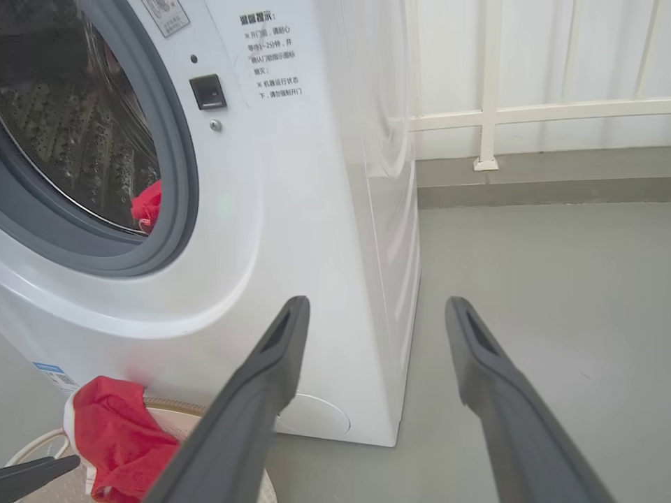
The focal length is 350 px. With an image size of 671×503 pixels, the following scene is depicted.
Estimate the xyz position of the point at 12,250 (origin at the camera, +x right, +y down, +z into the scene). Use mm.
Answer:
(-388, -1, 433)

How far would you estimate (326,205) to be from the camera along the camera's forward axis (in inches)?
10.23

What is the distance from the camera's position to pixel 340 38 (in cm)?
22.7

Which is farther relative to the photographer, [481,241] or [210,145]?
[481,241]

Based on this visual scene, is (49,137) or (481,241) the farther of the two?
(481,241)

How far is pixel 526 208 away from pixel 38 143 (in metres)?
1.076

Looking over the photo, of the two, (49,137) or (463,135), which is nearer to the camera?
(49,137)

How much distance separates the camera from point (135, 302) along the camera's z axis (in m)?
0.423

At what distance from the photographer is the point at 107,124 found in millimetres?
670

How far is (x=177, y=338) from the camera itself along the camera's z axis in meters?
0.407

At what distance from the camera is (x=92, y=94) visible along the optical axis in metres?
0.654

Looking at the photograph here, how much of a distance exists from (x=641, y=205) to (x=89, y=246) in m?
1.196

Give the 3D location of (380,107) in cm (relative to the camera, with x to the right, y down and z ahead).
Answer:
(4.4, -14.0, 34.1)

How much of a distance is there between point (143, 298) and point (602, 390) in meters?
0.637

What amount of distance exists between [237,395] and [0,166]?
0.522 metres

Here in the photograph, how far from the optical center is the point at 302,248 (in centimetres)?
28.8

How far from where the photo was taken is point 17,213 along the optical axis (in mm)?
413

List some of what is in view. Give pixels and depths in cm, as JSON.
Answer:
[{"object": "red scrap", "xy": [147, 206], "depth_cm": 38.5}, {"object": "grey seal", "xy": [176, 174], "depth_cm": 30.3}, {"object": "drum", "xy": [74, 125], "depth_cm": 61.3}]
